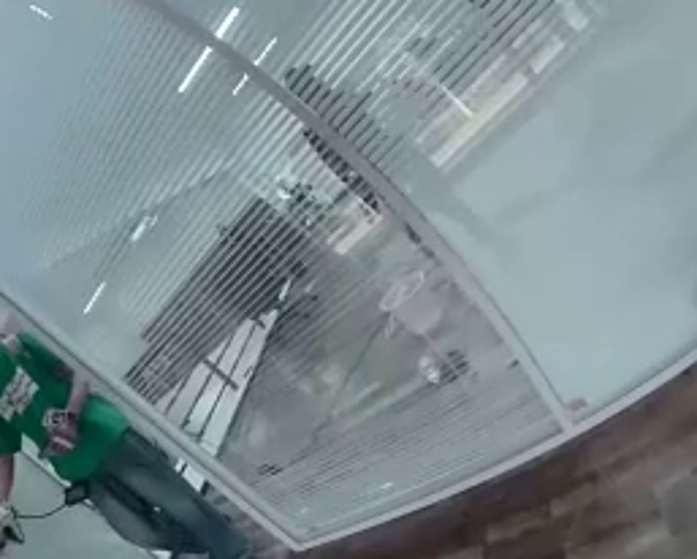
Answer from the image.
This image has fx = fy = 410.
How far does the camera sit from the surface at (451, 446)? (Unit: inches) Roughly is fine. Roughly 47 in from the viewpoint.
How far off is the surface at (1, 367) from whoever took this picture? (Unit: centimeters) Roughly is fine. The depth is 112 cm.
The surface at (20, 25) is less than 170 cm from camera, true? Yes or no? yes
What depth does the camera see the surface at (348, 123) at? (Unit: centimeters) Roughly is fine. The surface at (348, 123) sits about 89 cm away.
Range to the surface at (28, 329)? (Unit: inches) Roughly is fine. The surface at (28, 329) sits about 43 in away.
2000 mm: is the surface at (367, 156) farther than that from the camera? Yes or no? no
